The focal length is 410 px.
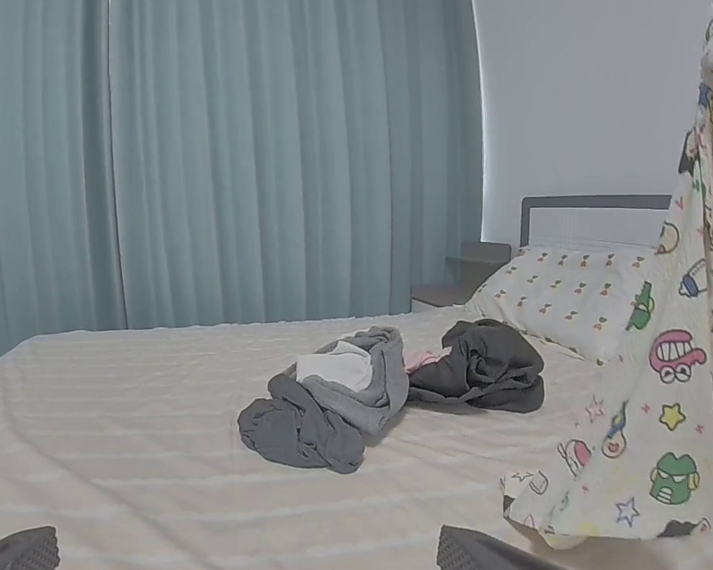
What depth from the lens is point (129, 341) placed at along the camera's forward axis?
113.7 centimetres

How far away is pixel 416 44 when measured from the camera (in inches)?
71.72

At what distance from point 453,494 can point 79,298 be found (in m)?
1.493

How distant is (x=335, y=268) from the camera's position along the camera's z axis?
177.3cm

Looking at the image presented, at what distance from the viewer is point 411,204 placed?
1.942 meters

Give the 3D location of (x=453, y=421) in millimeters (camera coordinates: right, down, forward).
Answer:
(181, 240, 727)

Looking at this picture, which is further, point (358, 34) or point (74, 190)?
point (358, 34)

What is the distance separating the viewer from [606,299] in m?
1.143

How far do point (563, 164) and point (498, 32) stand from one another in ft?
2.389

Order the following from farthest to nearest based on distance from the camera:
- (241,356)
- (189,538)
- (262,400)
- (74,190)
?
(74,190)
(241,356)
(262,400)
(189,538)

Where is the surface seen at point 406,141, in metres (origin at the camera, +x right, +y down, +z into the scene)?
(0.240, -0.647, 1.872)

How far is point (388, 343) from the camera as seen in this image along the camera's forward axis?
0.779m

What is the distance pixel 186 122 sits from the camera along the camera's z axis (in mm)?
1462

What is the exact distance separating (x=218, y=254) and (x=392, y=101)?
40.50 inches

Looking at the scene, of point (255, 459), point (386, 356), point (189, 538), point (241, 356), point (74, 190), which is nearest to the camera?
point (189, 538)

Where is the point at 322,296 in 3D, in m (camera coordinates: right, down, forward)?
(-0.144, 0.046, 1.776)

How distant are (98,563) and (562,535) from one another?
19.75 inches

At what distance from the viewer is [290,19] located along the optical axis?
1.562m

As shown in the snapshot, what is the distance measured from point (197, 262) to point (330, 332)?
2.110 feet

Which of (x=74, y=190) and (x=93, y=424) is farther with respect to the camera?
(x=74, y=190)

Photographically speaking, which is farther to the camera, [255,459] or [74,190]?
[74,190]

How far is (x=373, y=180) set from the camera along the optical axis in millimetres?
1790

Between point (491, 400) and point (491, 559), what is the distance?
2.473ft
